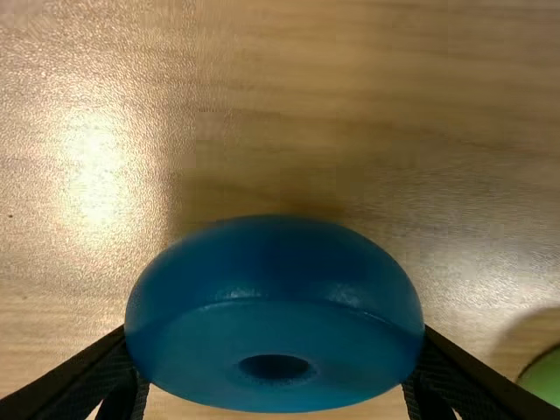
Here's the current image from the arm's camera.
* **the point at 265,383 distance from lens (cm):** 8
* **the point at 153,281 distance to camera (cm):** 7
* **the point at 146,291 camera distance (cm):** 7
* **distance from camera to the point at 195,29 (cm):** 7
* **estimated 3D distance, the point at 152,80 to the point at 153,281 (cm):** 5
